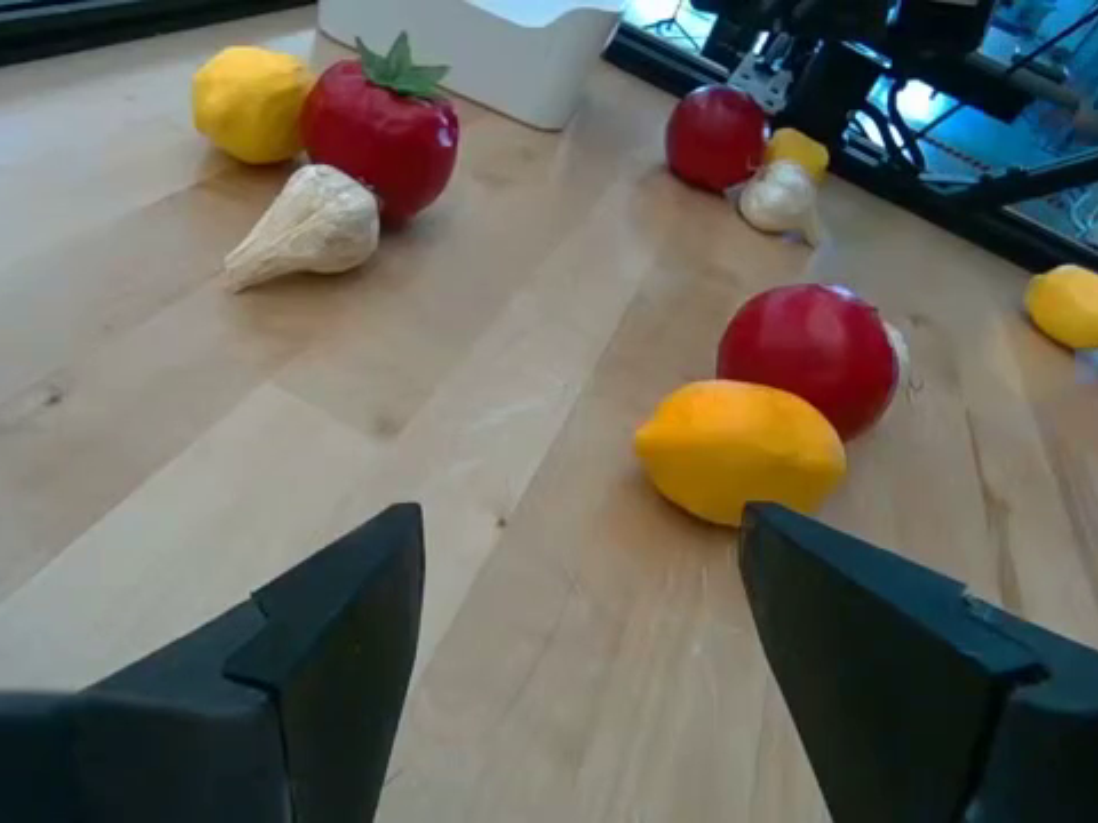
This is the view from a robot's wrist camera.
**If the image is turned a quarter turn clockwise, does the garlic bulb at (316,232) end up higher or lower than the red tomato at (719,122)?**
higher

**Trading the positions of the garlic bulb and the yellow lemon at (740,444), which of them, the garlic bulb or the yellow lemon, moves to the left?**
the yellow lemon

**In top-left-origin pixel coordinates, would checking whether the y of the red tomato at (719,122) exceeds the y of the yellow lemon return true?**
no

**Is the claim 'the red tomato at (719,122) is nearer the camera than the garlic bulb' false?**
yes

